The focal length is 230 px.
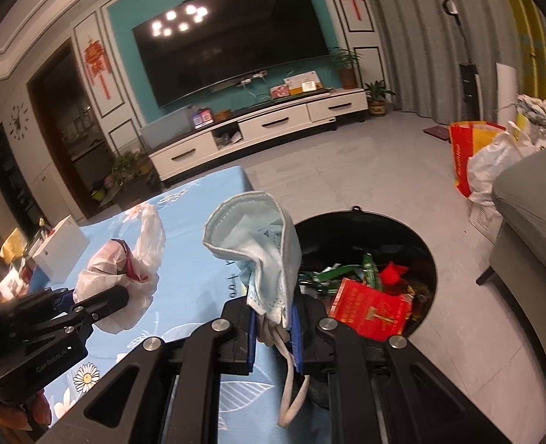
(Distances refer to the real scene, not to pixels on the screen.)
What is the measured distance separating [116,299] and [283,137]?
6.544 ft

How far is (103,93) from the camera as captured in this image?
1533mm

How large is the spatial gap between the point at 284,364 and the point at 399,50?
8.785 ft

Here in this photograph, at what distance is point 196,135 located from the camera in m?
1.749

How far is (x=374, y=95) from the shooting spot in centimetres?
194.9

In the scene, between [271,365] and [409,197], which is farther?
[409,197]

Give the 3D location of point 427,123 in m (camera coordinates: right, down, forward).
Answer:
(1.455, -0.935, 1.646)

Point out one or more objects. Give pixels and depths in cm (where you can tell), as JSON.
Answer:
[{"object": "grey sofa", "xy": [529, 219]}, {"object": "blue face mask", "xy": [256, 250], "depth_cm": 10.0}]

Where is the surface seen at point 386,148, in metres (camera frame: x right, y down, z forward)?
(0.802, -0.520, 1.413)

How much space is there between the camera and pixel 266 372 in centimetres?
18.9

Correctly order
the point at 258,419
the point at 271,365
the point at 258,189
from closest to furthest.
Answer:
the point at 258,419, the point at 271,365, the point at 258,189

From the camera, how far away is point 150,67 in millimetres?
1511

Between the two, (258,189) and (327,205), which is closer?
(327,205)

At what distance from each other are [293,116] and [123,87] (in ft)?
5.564

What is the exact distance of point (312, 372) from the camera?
66mm

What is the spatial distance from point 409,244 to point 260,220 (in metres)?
0.255

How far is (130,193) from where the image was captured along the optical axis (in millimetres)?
1696

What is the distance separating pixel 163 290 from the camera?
0.319 meters
